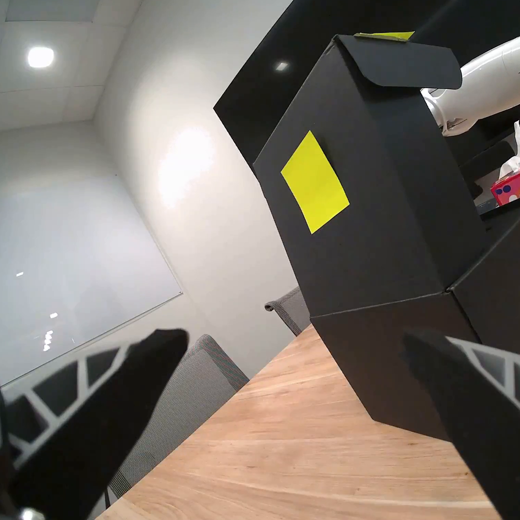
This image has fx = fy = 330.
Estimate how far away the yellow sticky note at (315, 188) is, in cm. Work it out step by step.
Actual size ≈ 7.8 cm
Edges: (296, 149), (331, 219)
Size in the image = sqrt((331 - 296)^2 + (219 - 149)^2) = 78 px
Depth = focal length * actual size / size in the image = 330 * 7.8 / 78 = 33.0 cm
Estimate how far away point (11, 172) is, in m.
2.20
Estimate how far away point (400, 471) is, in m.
0.29
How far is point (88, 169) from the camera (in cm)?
262.7
